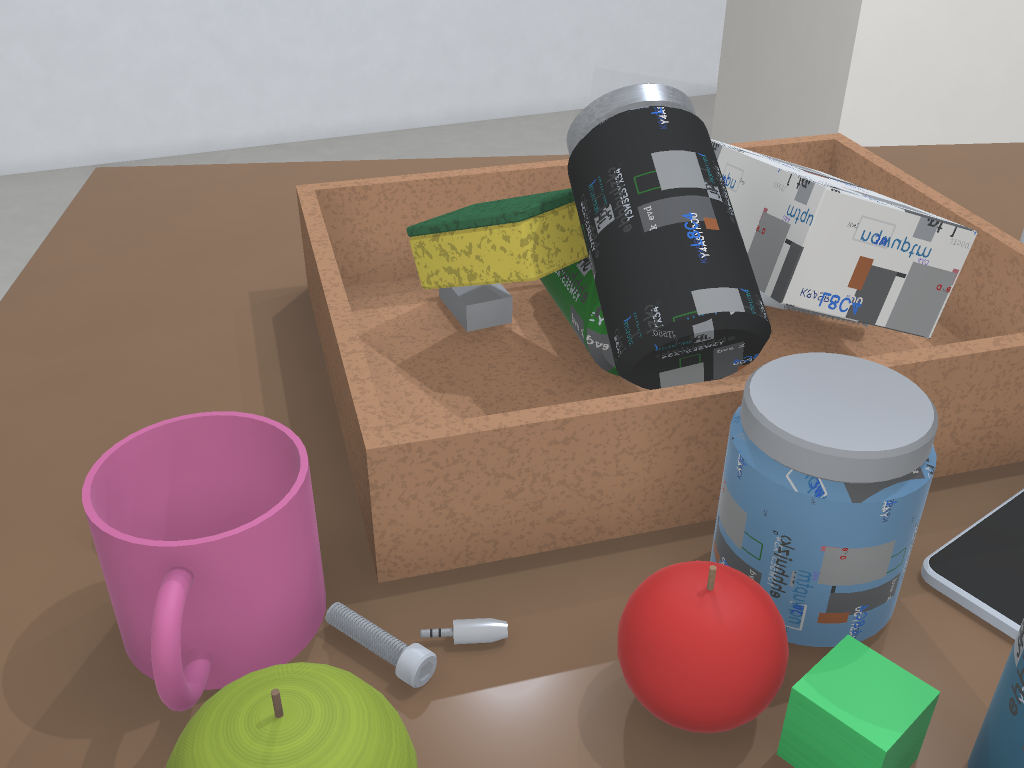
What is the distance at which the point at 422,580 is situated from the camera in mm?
458

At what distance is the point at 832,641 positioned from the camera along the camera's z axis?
415mm

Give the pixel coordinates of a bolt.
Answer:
(385,645)

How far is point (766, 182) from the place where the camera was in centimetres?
55.8

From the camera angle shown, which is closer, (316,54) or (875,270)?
(875,270)

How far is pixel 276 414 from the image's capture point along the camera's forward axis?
0.569 metres

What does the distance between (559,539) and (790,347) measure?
0.777 feet

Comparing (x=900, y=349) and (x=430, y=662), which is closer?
(x=430, y=662)

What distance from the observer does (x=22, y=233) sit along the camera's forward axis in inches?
96.11

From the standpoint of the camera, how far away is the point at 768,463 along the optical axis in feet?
1.279

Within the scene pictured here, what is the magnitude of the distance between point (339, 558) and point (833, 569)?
220 millimetres

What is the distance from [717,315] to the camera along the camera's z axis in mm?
464

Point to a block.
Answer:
[478, 305]

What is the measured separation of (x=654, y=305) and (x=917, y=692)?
7.91 inches

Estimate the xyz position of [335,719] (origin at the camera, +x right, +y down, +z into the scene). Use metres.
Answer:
(-0.053, 0.101, 0.305)

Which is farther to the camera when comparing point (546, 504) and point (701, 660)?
point (546, 504)

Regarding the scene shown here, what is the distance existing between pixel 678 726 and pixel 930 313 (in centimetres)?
29.6

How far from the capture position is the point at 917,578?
460mm

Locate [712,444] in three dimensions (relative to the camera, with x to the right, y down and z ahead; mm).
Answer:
(93, 28, 467)
